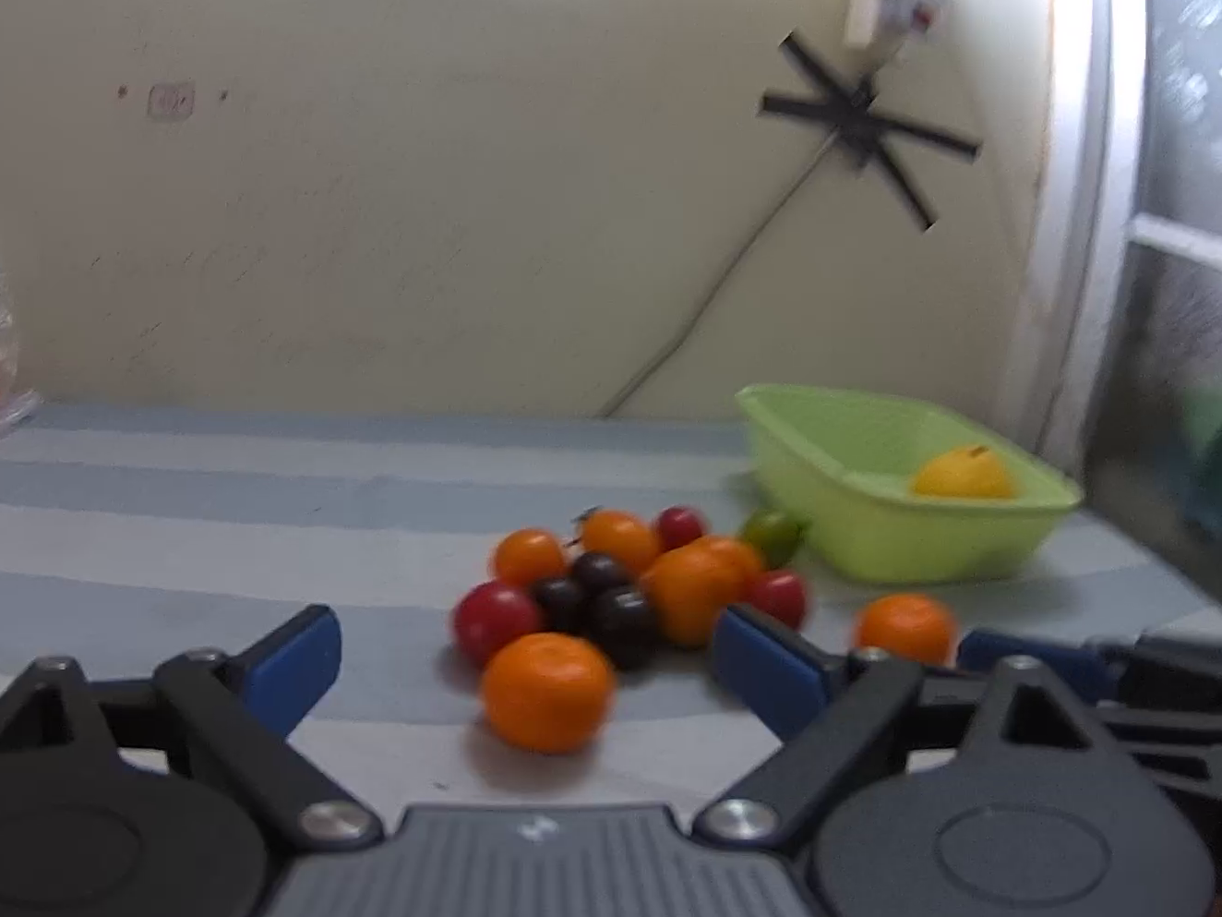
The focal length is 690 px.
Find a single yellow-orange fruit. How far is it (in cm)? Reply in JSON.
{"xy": [961, 472], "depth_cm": 31.2}
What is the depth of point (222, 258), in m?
0.432
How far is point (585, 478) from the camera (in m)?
0.403
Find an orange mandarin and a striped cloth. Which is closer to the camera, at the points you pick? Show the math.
Orange mandarin: at (545, 691), depth ~ 19.0 cm
Striped cloth: at (150, 541), depth ~ 27.9 cm
Depths: 19.0 < 27.9
Answer: orange mandarin
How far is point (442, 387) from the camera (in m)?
0.502
